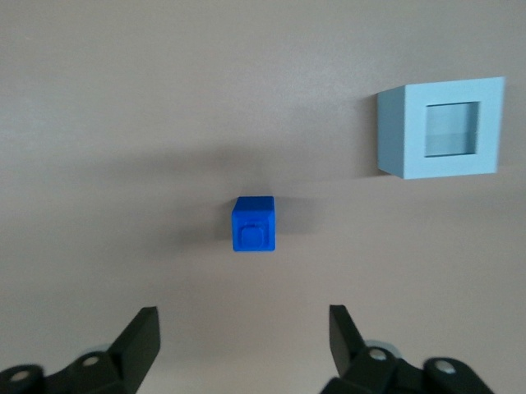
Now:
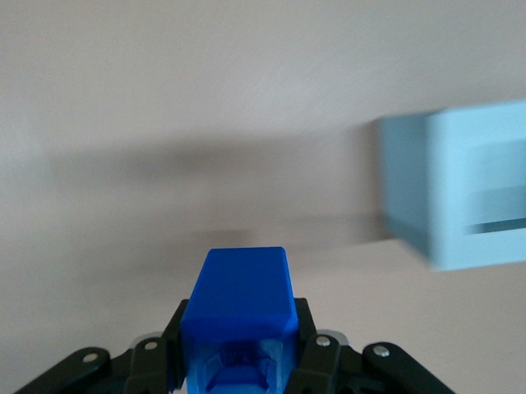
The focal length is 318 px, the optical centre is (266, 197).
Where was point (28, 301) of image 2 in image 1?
[142, 204]
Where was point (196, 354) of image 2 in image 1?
moved
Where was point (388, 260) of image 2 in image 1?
[381, 189]
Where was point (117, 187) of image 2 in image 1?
[207, 130]
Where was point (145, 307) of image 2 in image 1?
[217, 212]
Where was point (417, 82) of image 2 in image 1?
[406, 70]
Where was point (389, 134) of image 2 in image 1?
[384, 102]
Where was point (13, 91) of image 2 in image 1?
[149, 65]
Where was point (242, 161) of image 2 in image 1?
[289, 116]
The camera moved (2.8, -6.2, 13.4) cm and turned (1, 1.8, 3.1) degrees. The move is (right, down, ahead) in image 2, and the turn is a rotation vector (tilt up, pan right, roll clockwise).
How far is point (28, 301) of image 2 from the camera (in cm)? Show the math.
In image 1: (142, 204)
Lens distortion: small
Without the rotation = (142, 204) rotated by (-1, -1.8, -3.1) degrees = (131, 217)
Shift in x = 131 - 28 = 103 px
Pixels from centre = 131 - 266 = -135 px
Depth = (focal length * move right - pixels from centre * move ahead) / shift = (318 * 2.8 - (-135) * 13.4) / 103 = (890.4 - (-1809)) / 103 = 2699.4 / 103 = 26.2 cm
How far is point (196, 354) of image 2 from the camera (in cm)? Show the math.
In image 1: it moved, so can't triangulate
Depth by eye ≈ 11.5 cm
